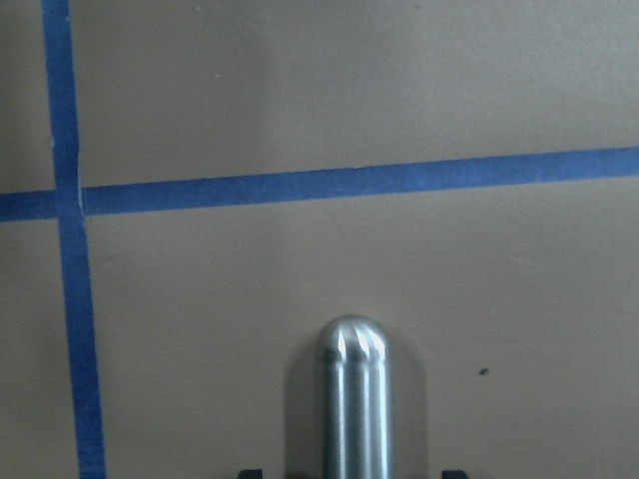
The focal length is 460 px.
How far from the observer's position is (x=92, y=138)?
0.524ft

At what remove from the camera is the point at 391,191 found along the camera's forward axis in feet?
0.515

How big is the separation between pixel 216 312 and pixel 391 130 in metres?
0.086

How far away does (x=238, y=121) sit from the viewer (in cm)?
15.8

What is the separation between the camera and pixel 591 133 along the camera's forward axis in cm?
15.5

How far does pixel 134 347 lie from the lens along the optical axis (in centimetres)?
16.0

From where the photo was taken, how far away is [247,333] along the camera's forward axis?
0.159m

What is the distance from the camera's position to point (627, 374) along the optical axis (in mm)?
155

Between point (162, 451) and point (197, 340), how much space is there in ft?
0.133

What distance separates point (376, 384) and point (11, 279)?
0.428 feet

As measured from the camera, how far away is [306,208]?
158 millimetres

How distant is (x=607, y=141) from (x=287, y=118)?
108 millimetres

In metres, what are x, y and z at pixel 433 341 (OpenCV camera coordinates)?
(0.038, 0.034, 0.157)

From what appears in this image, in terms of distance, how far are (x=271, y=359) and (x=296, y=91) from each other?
0.092 metres

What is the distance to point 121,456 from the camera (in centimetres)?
16.1

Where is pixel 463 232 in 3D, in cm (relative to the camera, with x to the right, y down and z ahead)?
(4.8, -0.3, 15.6)

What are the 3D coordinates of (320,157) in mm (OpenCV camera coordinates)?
(0, -29, 157)

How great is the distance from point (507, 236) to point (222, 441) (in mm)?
120
